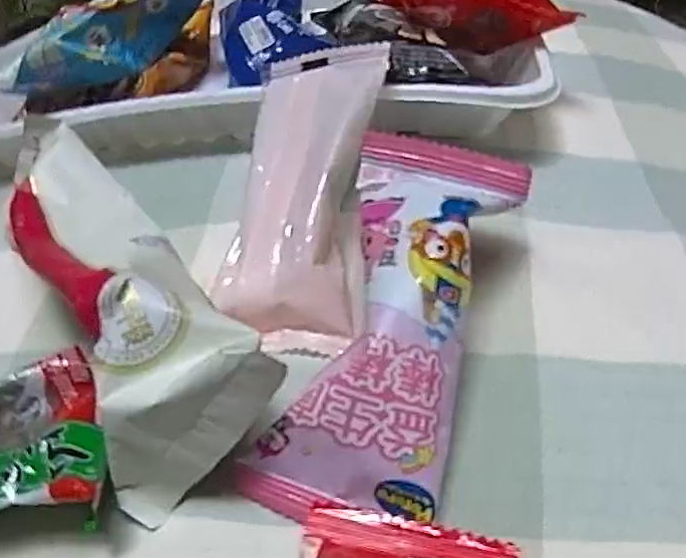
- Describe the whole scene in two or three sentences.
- Several small wrapped packets lie on a cloth with a pale green and white checked pattern. They include a pink one with cartoon characters, a plain pale pink one, and a whitish one with a red shape and a round emblem. Behind them, a white tray holds more colourful packets.
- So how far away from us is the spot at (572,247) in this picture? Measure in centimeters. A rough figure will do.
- 18cm.
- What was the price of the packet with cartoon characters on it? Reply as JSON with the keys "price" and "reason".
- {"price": null, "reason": "The price can't be told from the photo."}
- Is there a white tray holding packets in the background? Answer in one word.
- Yes
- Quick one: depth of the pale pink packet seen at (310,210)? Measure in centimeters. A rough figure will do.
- Approximately 17cm.
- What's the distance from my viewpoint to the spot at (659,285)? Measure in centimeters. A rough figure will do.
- The spot at (659,285) sits about 17cm away.
